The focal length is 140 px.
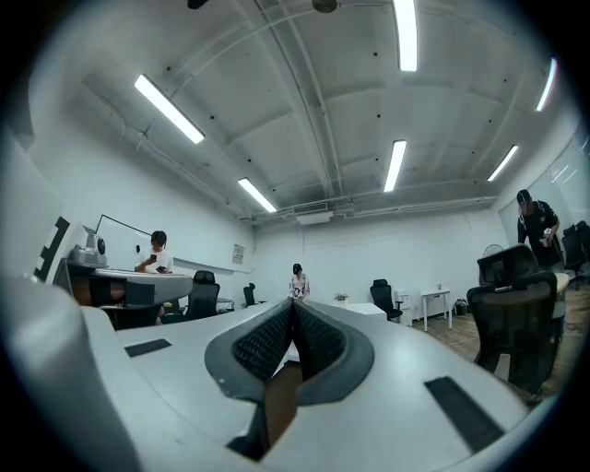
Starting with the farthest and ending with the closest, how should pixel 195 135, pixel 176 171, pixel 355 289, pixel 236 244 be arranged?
pixel 236 244 > pixel 355 289 > pixel 176 171 > pixel 195 135

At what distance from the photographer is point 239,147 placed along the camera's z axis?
229.3 cm

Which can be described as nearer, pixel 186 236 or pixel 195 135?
pixel 195 135

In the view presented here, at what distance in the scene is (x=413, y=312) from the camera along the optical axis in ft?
7.795

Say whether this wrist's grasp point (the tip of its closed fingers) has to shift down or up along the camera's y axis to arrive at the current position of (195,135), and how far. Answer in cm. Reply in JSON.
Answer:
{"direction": "up", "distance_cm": 134.0}

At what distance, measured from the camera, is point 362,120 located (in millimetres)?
1854

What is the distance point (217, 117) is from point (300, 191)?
2478mm

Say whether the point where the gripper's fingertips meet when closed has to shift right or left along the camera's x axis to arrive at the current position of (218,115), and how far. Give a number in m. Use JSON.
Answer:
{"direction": "left", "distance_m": 1.193}

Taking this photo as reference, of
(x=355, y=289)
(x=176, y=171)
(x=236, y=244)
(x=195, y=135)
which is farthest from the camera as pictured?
(x=236, y=244)

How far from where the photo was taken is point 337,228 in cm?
381.1

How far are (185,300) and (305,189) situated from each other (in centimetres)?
380.2

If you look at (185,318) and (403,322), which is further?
(403,322)

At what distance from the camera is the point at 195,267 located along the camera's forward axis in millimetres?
2693

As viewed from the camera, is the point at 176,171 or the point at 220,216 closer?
the point at 176,171

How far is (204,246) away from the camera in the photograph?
2.907 meters

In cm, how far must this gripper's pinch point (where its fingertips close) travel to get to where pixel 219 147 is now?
264.9

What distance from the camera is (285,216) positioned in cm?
427.7

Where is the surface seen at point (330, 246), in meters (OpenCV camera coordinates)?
(0.978, 0.357, 3.723)

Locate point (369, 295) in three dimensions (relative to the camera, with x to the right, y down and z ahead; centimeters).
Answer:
(178.3, 148.3, 294.2)

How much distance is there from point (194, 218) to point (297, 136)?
2731 millimetres

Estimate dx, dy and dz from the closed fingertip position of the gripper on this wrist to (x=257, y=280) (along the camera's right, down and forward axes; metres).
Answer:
(-1.163, 1.443, 4.100)

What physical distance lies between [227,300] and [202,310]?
3.569ft

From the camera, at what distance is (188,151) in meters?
2.044

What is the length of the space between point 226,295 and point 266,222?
267.1 centimetres

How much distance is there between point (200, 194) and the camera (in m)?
2.890

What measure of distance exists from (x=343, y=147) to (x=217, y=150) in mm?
2331

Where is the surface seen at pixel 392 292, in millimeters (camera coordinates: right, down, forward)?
(2297, 1395, 2744)
